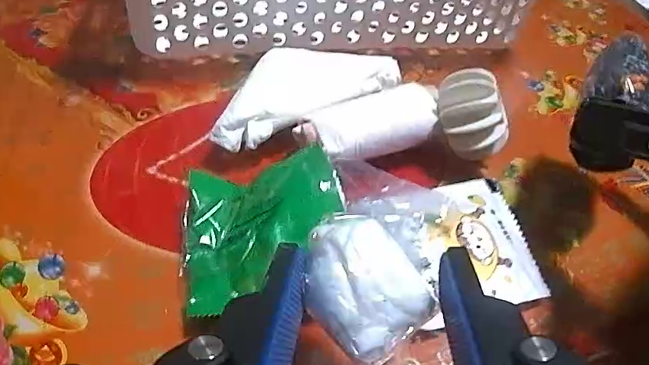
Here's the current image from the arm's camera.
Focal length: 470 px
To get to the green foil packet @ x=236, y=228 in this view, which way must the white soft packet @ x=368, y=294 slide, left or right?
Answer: left
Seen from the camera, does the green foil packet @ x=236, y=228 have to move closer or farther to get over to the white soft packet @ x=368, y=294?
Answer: closer
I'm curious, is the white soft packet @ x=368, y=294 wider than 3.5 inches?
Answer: no
